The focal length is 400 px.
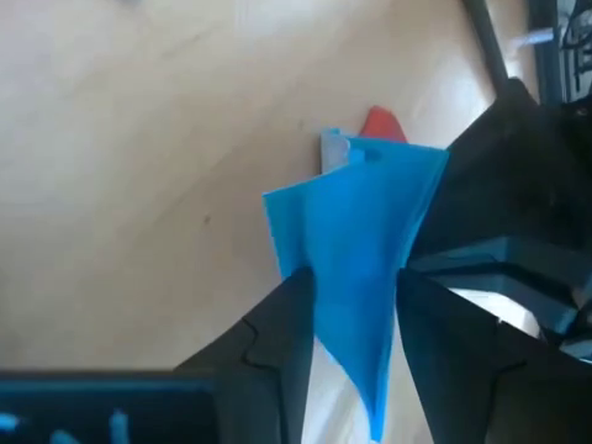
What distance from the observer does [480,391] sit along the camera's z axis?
0.195 ft

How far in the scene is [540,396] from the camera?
0.046m

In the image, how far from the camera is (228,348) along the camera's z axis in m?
0.063

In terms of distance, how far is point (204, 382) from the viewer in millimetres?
38

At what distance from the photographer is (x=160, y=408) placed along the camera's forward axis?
0.036 m

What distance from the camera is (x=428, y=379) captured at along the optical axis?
0.079 meters

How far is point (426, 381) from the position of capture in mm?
80

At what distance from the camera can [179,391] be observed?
3.5 centimetres

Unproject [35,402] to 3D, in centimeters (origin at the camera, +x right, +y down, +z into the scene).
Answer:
(-2.3, 1.6, 3.6)

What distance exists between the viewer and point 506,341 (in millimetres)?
63
